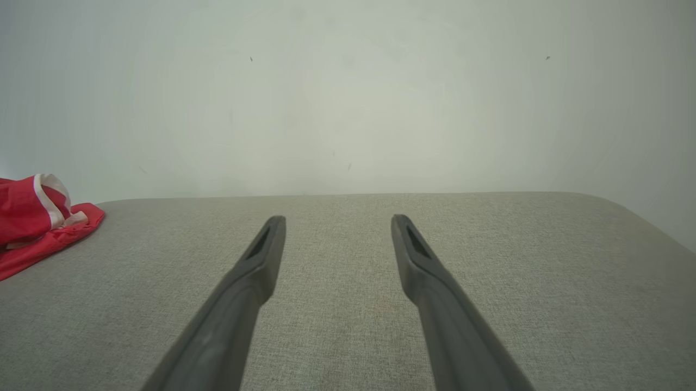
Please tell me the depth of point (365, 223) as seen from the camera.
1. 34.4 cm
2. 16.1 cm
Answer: 1.
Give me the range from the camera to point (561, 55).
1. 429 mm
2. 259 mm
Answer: 1.
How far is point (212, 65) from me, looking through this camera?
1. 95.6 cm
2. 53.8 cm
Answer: 2.
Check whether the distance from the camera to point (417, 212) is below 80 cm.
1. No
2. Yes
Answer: 2.
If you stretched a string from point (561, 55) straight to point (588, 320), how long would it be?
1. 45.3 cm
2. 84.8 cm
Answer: 1.
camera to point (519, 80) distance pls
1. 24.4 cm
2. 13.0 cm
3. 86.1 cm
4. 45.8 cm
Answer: 4.
